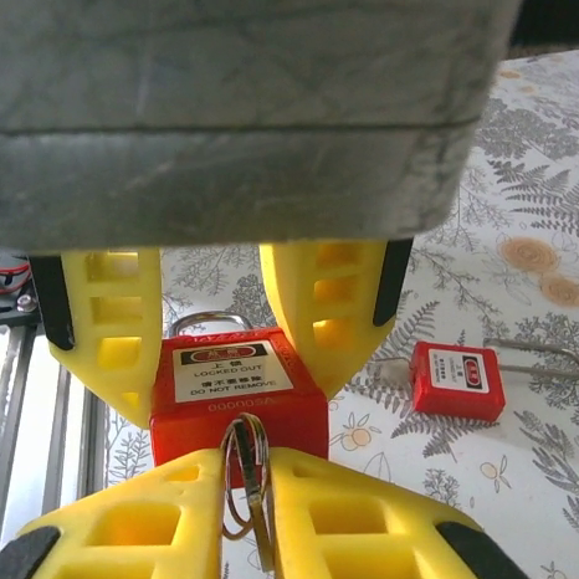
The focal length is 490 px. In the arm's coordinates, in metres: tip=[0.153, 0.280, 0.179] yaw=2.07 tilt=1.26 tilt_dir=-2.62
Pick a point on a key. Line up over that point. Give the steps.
Key: at (260, 526)
Going straight down, the gripper lands at: (246, 477)
Error right in the image ~ 0.003 m
Error up in the image ~ -0.009 m
Image right, in the arm's axes = (cos(yaw), sin(yaw)) = (cos(2.07), sin(2.07)) = (-0.479, 0.878)
Image up, in the arm's axes = (-sin(yaw), cos(yaw)) = (-0.878, -0.479)
Move = error right * image right + error up * image up = 0.003 * (-0.479, 0.878) + (-0.009) * (-0.878, -0.479) = (0.006, 0.007) m
Target = tip + move = (0.153, 0.280) + (0.006, 0.007) = (0.159, 0.287) m
Length of the move = sqrt(0.006**2 + 0.007**2) = 0.009 m
Lined up to begin with (within 0.02 m)? 0.009 < 0.02, so yes
